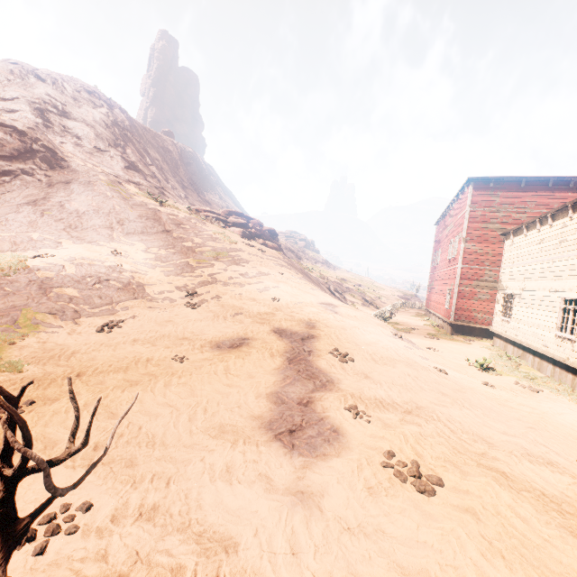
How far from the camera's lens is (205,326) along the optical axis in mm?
9398

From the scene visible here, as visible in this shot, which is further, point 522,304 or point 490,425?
point 522,304

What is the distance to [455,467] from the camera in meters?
4.72

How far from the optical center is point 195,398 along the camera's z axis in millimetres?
5828

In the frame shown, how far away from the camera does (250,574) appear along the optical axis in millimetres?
2754

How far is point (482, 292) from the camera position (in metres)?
20.0

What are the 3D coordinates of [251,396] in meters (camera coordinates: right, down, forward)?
(-0.77, 2.26, 6.06)

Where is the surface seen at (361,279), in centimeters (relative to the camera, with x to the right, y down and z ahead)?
(1610, -207, 6322)

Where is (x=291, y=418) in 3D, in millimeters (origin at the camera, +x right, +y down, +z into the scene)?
(60, 2471, 5473)

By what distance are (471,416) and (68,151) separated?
31.6m

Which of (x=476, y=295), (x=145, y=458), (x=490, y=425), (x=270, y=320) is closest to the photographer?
(x=145, y=458)

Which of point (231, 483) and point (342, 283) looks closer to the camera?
point (231, 483)

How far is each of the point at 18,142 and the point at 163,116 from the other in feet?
231

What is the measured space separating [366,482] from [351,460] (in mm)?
456

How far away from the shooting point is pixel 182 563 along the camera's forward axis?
2.78 metres

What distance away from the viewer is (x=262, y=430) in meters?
5.05

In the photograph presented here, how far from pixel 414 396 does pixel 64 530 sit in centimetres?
671

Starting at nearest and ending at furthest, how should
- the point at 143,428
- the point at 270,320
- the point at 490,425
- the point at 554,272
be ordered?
the point at 143,428
the point at 490,425
the point at 270,320
the point at 554,272

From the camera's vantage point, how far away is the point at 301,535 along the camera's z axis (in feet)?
10.6

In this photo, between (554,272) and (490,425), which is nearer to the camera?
(490,425)

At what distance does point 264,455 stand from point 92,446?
8.30 ft

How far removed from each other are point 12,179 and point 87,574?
20.1 m

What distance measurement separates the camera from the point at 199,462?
416 cm
